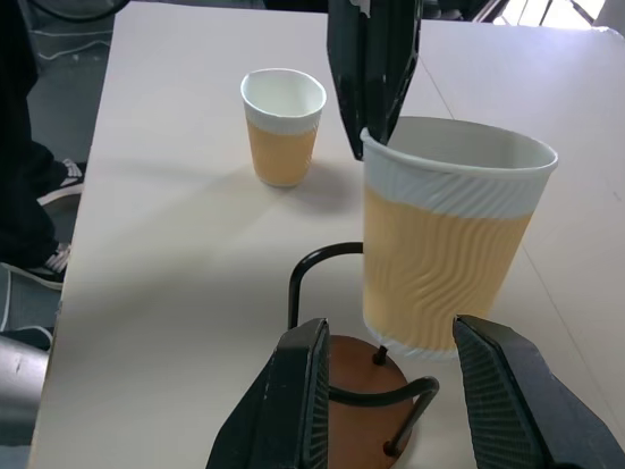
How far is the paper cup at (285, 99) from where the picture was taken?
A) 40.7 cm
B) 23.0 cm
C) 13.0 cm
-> A)
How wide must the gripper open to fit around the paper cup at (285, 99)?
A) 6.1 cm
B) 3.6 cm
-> A)
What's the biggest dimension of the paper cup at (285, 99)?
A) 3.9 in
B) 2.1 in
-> A)
